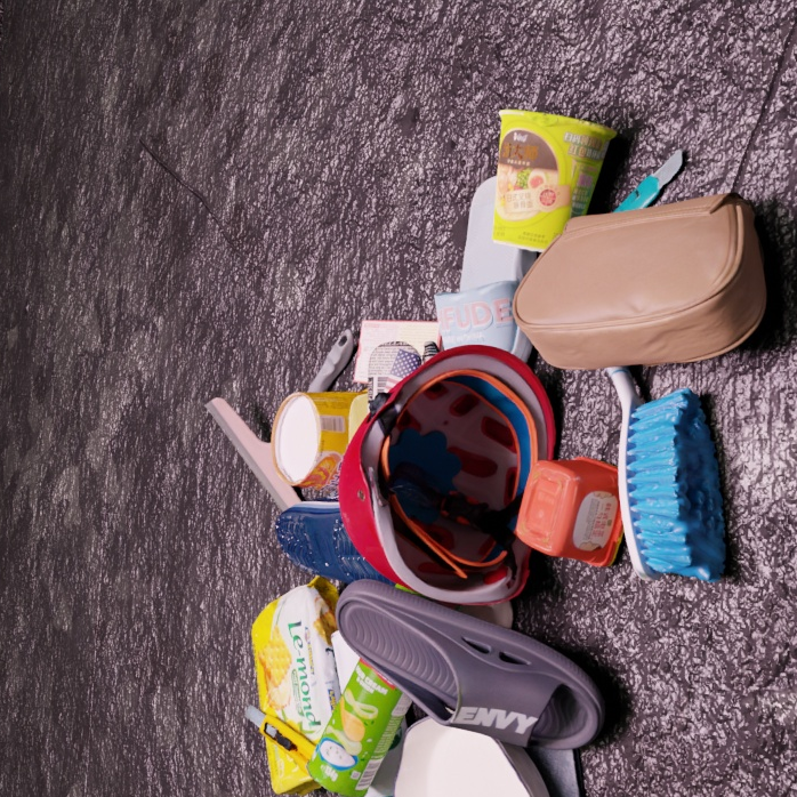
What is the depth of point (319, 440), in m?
1.177
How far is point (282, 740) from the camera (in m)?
1.206
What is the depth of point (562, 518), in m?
0.897
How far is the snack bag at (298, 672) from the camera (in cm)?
125.1
